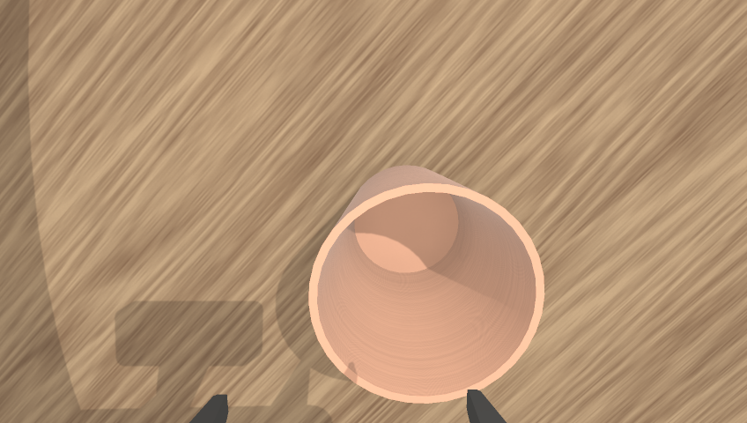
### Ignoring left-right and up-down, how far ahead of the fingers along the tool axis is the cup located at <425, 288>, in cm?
I'd say 17.0 cm.

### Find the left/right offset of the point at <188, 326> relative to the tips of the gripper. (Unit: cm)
It comes to 8.8 cm left.

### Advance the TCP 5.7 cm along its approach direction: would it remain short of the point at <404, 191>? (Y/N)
Y

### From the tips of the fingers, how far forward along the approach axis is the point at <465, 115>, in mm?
The point at <465, 115> is 193 mm ahead.

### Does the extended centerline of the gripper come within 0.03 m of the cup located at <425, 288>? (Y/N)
N

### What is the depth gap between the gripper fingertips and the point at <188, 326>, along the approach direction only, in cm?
19.2 cm more.

